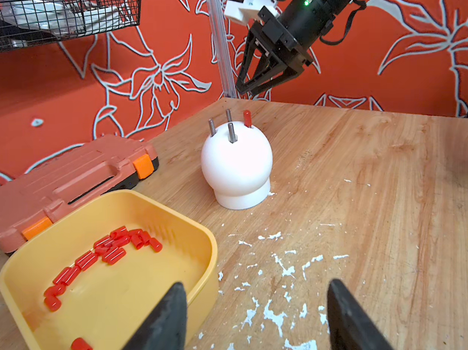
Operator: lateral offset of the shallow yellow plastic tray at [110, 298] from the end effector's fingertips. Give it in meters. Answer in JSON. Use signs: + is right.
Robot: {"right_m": -0.176}
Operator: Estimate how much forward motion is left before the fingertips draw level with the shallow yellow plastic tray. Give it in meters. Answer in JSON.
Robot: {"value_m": 0.137}
